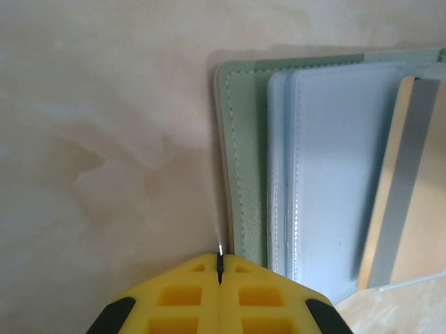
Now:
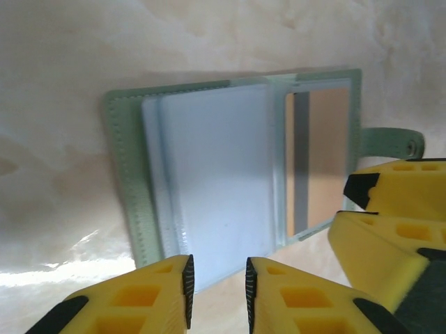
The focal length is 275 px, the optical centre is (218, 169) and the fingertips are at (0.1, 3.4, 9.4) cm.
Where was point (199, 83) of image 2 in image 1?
[328, 56]
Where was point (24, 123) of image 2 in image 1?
[115, 103]
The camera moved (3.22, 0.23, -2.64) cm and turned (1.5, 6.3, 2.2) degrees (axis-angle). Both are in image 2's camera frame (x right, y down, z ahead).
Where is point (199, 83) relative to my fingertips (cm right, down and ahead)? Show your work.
Same point in image 1: (328, 56)
Lens distortion: small
With the camera's turn undone = (328, 56) rotated by (-1.5, -6.3, -2.2) degrees = (289, 65)
Disparity in x = 289 - 199 = 90 px
Pixels from centre = 289 - 218 = 71 px
Depth = (focal length × move right - pixels from centre × move ahead) / disparity = (275 × 3.22 - 71 × (-2.64)) / 90 = (885.5 - (-187.44)) / 90 = 1072.94 / 90 = 11.9 cm
Right of the camera = (x - centre x) × depth / focal length = (199 - 218) × 11.9 / 275 = -0.8 cm
Down from the camera = (y - centre y) × depth / focal length = (83 - 169) × 11.9 / 275 = -3.7 cm
From the fingertips = (right, down, depth) - fingertips = (-0.8, -3.7, 11.9) - (0.1, 3.4, 9.4) = (-0.9, -7.1, 2.5) cm
If I closed now, would that point be between the fingertips? no
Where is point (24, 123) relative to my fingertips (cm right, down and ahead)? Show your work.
Same point in image 1: (115, 103)
Lens distortion: small
With the camera's turn undone = (115, 103) rotated by (-1.5, -6.3, -2.2) degrees = (77, 112)
Disparity in x = 77 - 24 = 53 px
Pixels from centre = 77 - 218 = -141 px
Depth = (focal length × move right - pixels from centre × move ahead) / disparity = (275 × 3.22 - (-141) × (-2.64)) / 53 = (885.5 - 372.24) / 53 = 513.26 / 53 = 9.7 cm
Right of the camera ≈ -7.0 cm
Down from the camera ≈ -1.6 cm
From the fingertips = (right, down, depth) - fingertips = (-7.0, -1.6, 9.7) - (0.1, 3.4, 9.4) = (-7.1, -5.0, 0.3) cm
If I closed now, would that point be between the fingertips? no
